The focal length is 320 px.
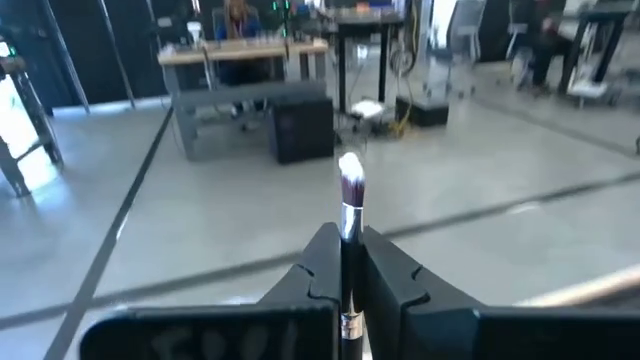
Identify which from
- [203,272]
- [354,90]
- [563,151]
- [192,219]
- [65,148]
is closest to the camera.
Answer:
[203,272]

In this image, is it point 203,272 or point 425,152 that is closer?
point 203,272

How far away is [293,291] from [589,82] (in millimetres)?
4584

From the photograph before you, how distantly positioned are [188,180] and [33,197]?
1.027 metres

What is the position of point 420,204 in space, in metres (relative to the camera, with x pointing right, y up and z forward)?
(0.576, -0.127, 1.912)

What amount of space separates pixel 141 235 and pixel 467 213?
5.922 feet

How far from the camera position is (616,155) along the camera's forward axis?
232.1 centimetres

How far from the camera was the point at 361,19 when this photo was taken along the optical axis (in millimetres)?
2793

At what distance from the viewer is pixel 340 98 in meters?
3.078

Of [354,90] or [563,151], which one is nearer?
[563,151]

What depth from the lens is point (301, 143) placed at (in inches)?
94.39

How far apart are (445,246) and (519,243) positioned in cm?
36.2

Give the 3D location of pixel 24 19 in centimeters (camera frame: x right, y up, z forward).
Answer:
(-313.8, 171.9, 338.2)

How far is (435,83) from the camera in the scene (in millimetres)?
3993

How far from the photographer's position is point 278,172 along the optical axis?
2334 mm

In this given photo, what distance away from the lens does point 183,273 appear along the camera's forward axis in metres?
1.487

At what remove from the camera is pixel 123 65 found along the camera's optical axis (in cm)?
387.0
